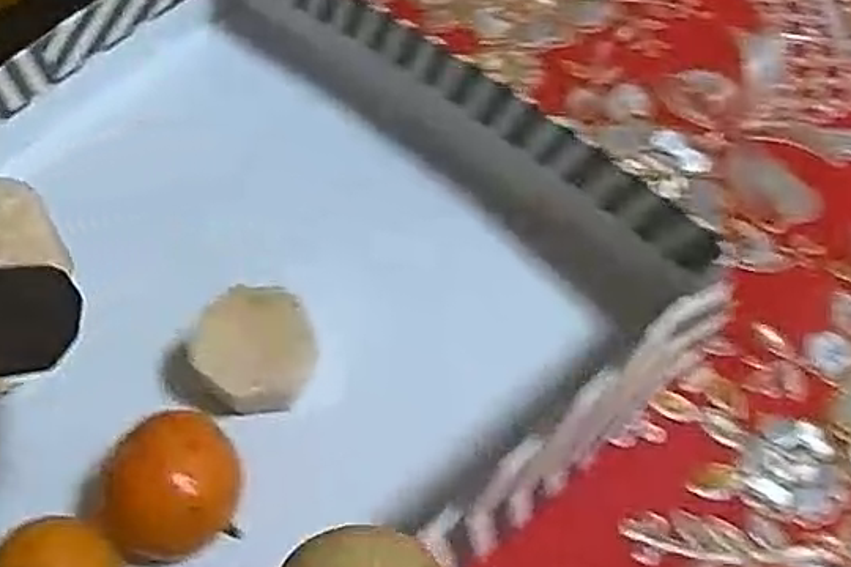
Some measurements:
**Could you tell me the width of the small orange near (174, 471)? Reply in plain English.**
Maybe 3.5cm.

**Estimate depth: the small orange near (174, 471). Reply in plain English.**
I'd estimate 21.5cm.

